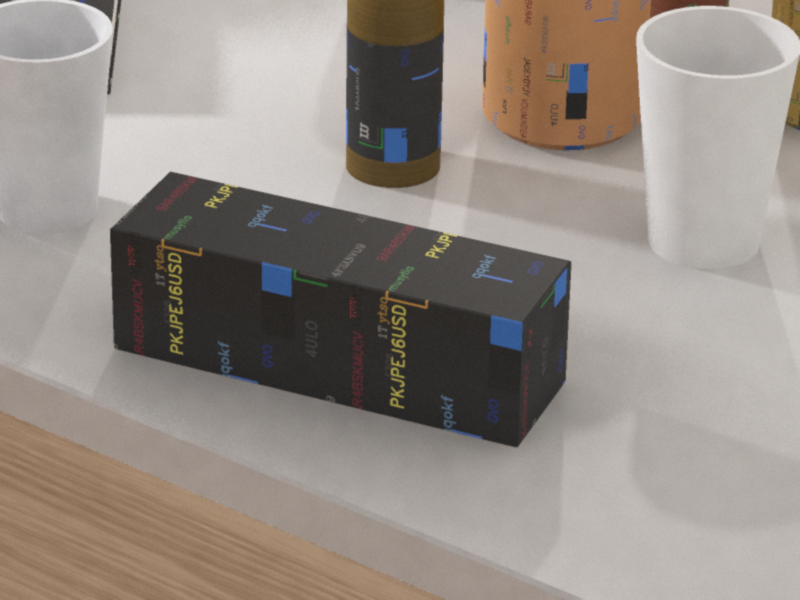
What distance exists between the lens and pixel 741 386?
4.838 ft

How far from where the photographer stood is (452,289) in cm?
141.7

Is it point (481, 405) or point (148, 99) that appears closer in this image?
point (481, 405)

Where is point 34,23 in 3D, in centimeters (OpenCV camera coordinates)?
(-18.2, -13.8, 158.9)

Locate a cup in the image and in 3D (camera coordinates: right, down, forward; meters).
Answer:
(51, 113), at (-0.169, -0.090, 1.545)

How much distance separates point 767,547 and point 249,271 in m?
0.265

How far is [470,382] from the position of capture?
1.420 meters

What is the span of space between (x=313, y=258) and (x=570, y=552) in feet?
0.612

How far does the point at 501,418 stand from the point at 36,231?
29.2 cm

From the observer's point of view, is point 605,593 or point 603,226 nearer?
point 605,593

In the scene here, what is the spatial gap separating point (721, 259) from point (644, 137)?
72 mm

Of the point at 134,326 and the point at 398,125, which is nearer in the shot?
the point at 134,326

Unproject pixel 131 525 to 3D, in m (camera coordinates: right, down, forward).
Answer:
(-0.240, 0.201, 2.850)

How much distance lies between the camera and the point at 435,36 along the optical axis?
1.601m

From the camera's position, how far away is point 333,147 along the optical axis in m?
1.670

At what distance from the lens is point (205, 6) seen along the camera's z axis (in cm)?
181.4

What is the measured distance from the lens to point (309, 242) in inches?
57.13

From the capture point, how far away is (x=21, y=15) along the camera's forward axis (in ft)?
5.201
